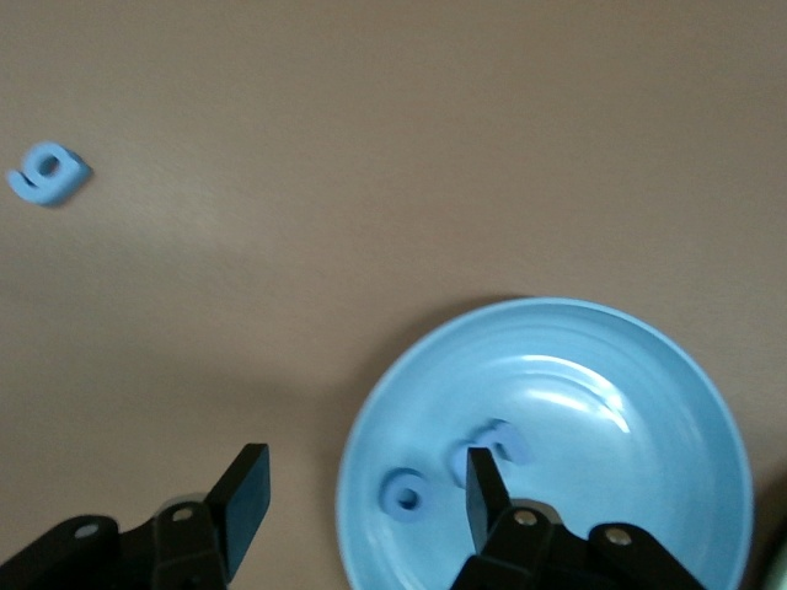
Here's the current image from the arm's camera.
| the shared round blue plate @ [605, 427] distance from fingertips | 0.142m |
